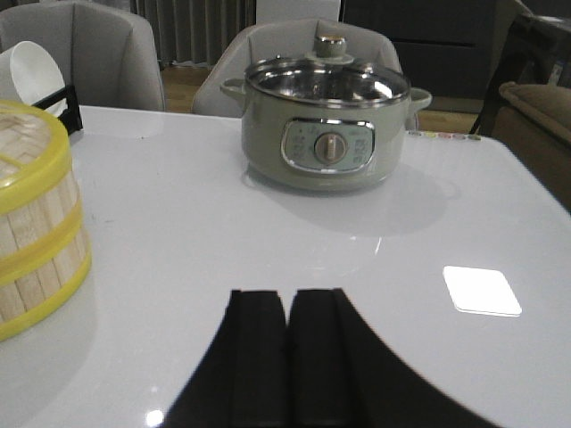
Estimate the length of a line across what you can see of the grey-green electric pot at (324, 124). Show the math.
Real span: about 17.5 cm
Opposite edges: (324, 189), (327, 63)
Span in pixels = sqrt((327 - 324)^2 + (189 - 63)^2) = 126 px
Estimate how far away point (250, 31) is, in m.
0.98
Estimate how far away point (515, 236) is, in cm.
55.9
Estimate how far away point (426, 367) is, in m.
0.37
